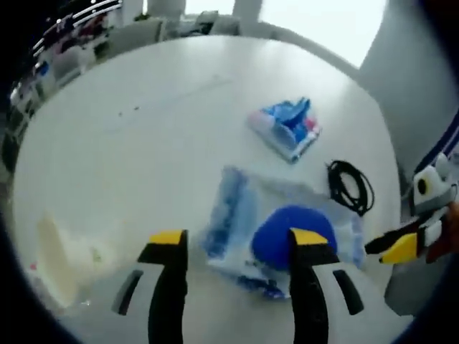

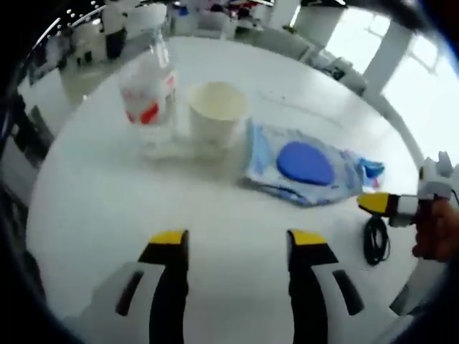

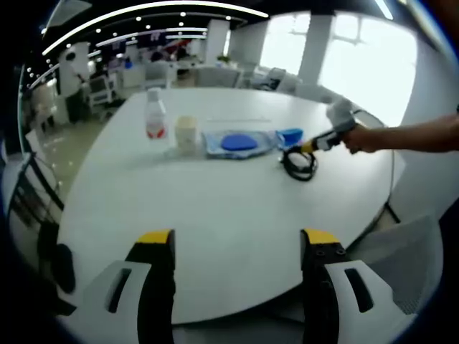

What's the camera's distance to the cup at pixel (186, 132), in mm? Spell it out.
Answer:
Three hundred thirty-seven millimetres
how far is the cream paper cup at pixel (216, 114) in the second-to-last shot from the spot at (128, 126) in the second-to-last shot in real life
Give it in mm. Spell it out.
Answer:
One hundred seventy millimetres
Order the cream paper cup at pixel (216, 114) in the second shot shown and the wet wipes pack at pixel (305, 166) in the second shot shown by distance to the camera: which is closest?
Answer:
The cream paper cup
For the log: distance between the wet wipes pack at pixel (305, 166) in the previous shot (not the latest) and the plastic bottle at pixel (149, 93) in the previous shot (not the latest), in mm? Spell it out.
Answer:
Two hundred eighteen millimetres
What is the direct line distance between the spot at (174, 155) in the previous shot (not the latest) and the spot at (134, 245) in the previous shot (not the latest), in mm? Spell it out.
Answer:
One hundred twenty-seven millimetres
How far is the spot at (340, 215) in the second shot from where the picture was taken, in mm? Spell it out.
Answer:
Two hundred three millimetres
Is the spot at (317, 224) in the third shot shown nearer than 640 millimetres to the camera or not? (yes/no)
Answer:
Yes
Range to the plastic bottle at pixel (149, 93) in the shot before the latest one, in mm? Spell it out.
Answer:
One hundred five millimetres
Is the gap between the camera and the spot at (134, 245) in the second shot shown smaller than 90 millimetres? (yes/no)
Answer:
No
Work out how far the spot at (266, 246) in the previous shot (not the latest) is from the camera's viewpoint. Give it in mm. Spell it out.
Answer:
One hundred fifty-nine millimetres
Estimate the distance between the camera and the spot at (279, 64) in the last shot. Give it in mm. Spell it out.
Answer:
Three thousand two hundred twenty-eight millimetres
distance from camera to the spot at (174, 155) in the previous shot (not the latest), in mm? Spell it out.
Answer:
One hundred ninety-four millimetres
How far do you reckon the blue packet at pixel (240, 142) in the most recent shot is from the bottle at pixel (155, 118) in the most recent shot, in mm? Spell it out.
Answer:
Two hundred forty-one millimetres
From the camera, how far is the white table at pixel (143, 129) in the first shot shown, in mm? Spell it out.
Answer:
Two hundred three millimetres
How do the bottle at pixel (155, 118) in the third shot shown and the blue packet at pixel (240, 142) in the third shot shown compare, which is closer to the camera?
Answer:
The bottle
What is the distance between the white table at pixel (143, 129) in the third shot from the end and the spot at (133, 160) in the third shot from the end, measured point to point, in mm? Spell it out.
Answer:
Fifty-nine millimetres
